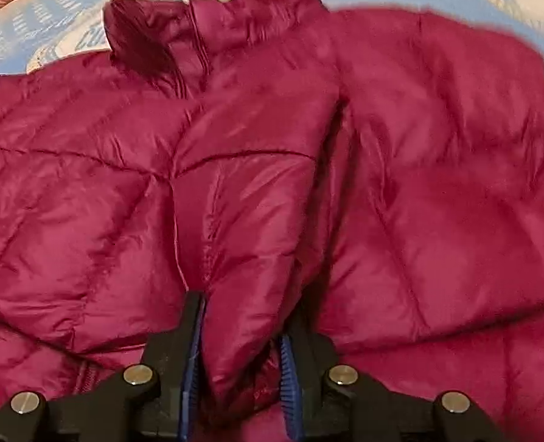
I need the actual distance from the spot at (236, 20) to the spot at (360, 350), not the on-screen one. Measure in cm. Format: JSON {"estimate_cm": 23.1}
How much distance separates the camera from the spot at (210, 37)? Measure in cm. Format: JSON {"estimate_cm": 23.4}
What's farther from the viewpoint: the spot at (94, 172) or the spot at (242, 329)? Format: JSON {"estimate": "spot at (94, 172)"}
